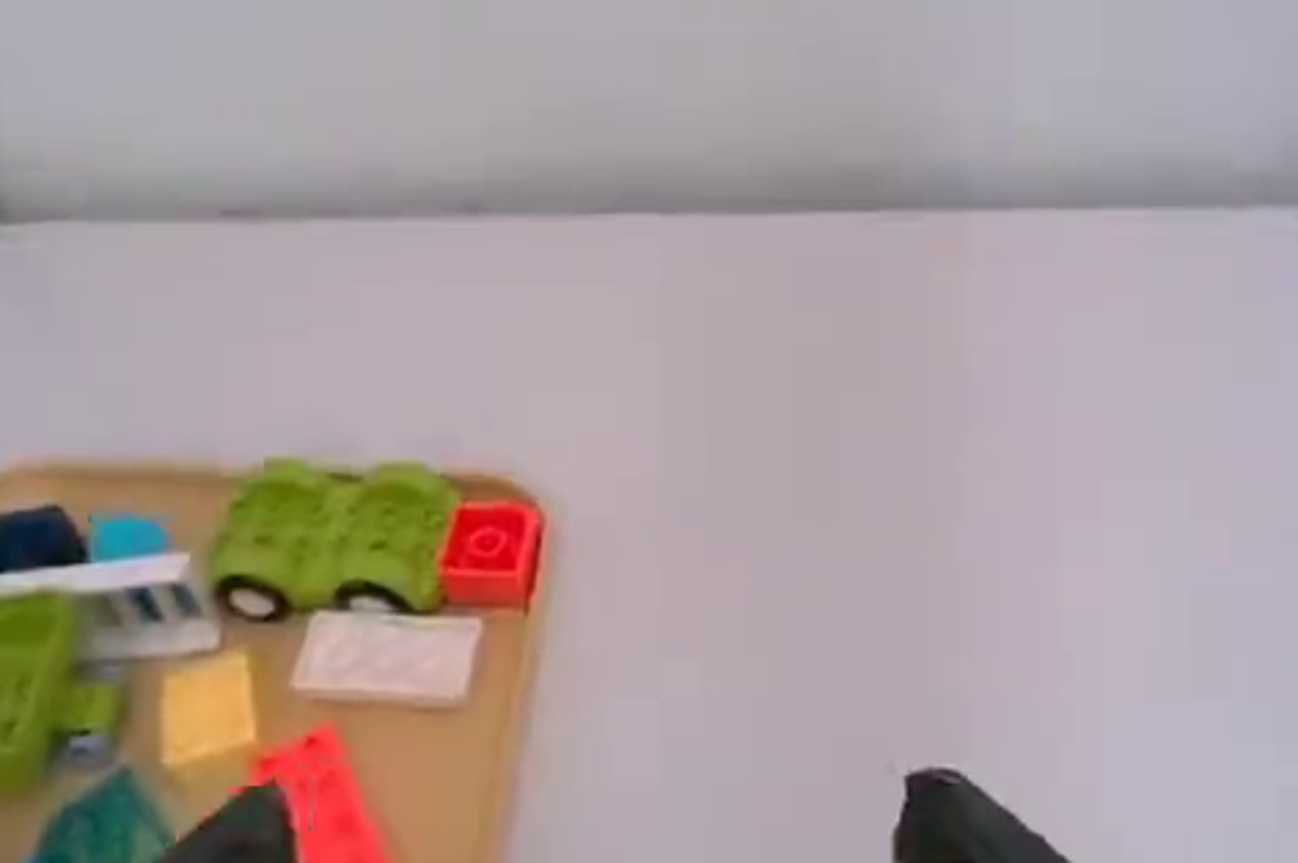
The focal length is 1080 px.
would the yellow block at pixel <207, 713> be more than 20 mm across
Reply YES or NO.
YES
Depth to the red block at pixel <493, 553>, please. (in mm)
Depth: 400 mm.
